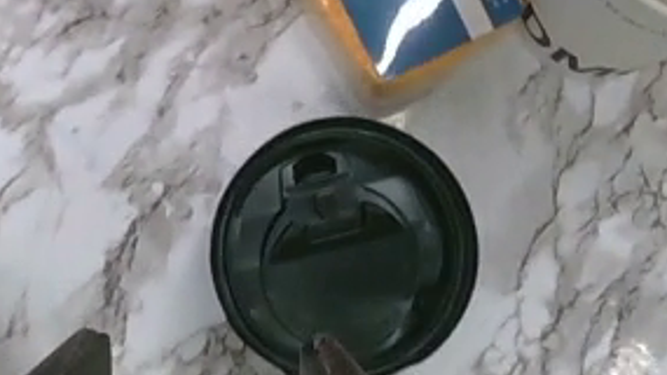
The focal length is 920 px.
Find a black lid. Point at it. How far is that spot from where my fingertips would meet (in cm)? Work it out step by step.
Where the fingertips would meet: at (203, 352), depth ≈ 14.9 cm
Black lid: at (340, 242), depth ≈ 32.8 cm
Forward = object depth - fingertip depth = 32.8 - 14.9 = 17.9 cm
Right of the fingertips ≈ 4.1 cm
Down from the fingertips ≈ -1.6 cm
Straight-line distance = √(forward² + right² + down²) = √(17.9² + 4.1² + (-1.6)²) = 18.4 cm
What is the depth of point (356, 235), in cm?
32.8
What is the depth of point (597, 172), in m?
0.37
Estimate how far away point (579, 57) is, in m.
0.34
